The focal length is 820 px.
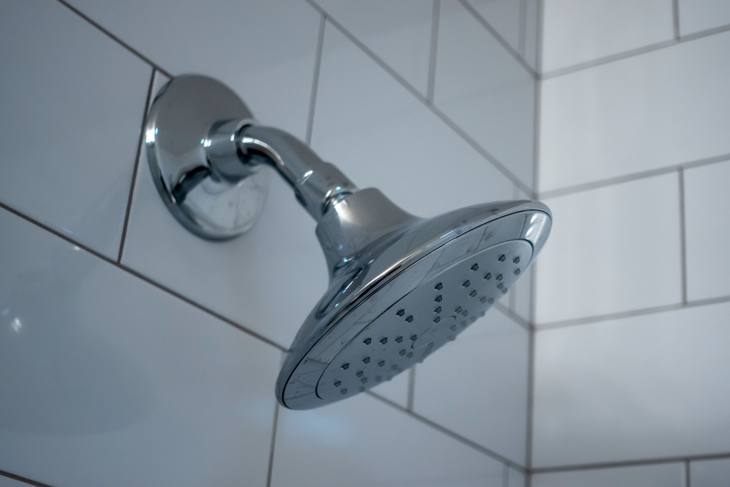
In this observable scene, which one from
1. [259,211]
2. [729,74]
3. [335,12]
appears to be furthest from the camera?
[729,74]

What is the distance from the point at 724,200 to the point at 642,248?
10cm

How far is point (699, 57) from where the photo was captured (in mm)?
996

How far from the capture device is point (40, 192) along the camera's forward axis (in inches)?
19.9

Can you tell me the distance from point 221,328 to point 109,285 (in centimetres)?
10

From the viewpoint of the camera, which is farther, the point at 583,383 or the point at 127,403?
the point at 583,383

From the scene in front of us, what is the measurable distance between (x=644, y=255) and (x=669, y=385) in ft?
0.51

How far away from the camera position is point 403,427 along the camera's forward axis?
761 mm

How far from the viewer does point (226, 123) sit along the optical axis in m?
0.58

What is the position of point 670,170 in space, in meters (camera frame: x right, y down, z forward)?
(0.36, -0.09, 0.96)

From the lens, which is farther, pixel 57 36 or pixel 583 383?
pixel 583 383

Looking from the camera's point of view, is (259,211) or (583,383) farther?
(583,383)

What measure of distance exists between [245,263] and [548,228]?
274 millimetres

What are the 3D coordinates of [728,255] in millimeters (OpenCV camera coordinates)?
(391, 12, 883)

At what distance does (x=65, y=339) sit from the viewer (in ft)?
1.64

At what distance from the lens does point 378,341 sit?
41 centimetres

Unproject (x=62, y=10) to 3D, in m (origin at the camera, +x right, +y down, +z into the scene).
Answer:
(-0.20, -0.15, 0.54)

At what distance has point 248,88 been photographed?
2.20ft

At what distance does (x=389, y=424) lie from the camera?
75cm

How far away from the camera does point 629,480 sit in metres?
0.85

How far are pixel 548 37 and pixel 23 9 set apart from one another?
2.64 feet

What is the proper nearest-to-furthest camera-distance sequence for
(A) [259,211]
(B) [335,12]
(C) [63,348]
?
(C) [63,348] < (A) [259,211] < (B) [335,12]

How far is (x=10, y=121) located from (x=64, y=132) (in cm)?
4
